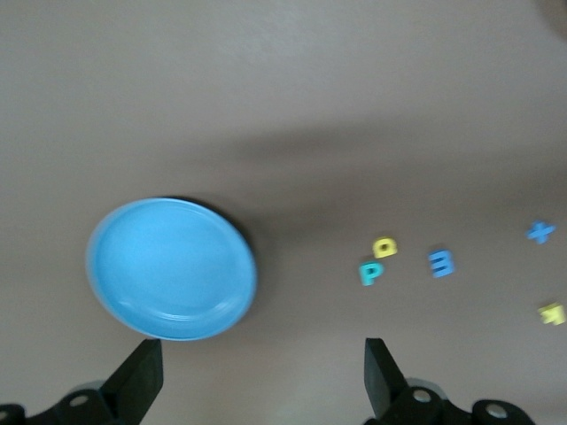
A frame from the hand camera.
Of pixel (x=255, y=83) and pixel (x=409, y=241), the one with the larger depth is pixel (x=409, y=241).
